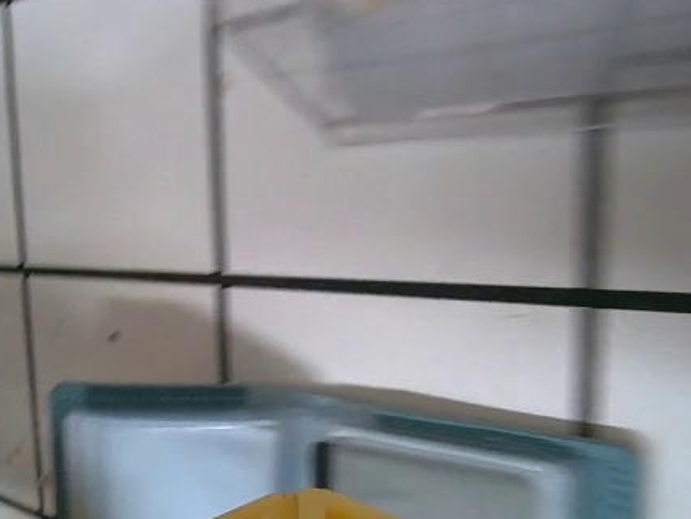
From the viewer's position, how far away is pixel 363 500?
15.2cm

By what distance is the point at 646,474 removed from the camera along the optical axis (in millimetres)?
132

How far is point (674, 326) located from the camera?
0.420 feet

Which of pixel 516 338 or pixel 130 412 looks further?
pixel 130 412

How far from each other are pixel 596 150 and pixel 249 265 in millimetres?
93

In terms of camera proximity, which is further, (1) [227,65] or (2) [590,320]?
(1) [227,65]

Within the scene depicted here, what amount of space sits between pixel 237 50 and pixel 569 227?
9.9cm

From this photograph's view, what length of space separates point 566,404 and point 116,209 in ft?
0.48

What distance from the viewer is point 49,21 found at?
0.702 feet

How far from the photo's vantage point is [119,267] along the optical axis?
205 millimetres

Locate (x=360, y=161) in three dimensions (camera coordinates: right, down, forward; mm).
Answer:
(3, -24, 159)

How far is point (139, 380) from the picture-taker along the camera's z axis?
0.670 feet

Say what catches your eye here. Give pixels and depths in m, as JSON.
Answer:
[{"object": "blurred holder", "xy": [174, 457], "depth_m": 0.163}, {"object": "stand", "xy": [495, 15], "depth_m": 0.120}]

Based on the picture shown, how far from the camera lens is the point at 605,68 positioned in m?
0.12

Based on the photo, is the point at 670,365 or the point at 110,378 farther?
the point at 110,378

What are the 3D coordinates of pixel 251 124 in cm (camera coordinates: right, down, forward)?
(-2.6, -3.7, 17.4)

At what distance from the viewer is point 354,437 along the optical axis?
0.15 metres
